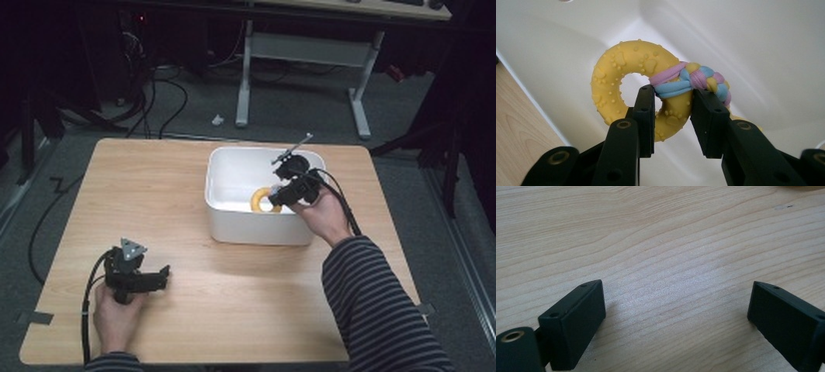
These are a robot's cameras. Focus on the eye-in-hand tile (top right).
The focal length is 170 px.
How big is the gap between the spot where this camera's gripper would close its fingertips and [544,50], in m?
0.132

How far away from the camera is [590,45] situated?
0.225 metres

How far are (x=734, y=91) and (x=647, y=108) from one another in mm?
189

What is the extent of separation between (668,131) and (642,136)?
28 mm

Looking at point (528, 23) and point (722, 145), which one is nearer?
point (722, 145)

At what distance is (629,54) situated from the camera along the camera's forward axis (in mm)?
97

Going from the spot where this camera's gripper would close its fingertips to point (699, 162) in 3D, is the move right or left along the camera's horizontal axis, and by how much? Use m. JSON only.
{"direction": "right", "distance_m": 0.043}

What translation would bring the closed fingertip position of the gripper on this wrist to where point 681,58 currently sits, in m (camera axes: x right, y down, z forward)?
(0.021, -0.056, 0.128)

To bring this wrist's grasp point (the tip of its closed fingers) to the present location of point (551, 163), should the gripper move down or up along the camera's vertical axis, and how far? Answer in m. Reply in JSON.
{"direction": "down", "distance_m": 0.017}

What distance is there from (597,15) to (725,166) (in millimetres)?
203

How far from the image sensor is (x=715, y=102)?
81mm

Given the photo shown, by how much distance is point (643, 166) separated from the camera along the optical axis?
21.8 centimetres

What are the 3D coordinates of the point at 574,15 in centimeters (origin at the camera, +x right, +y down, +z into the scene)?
(-9.0, -8.1, 17.5)

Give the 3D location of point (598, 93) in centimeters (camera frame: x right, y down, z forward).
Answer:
(-3.7, 0.1, 10.0)

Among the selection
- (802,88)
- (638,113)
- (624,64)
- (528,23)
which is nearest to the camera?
(638,113)

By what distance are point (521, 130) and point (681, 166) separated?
0.722 ft

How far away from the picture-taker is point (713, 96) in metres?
0.087

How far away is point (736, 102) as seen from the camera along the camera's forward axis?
0.229 meters

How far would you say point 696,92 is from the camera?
0.304 ft

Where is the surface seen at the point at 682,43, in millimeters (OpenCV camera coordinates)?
(32, -72, 243)

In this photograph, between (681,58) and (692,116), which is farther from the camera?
(681,58)

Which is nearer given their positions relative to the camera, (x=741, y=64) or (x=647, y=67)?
(x=647, y=67)

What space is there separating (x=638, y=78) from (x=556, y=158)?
7.27 inches

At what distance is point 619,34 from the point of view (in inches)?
9.56

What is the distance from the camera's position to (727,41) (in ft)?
0.731

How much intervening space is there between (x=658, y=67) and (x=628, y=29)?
0.565 feet

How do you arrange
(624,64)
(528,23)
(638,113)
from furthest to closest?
(528,23), (624,64), (638,113)
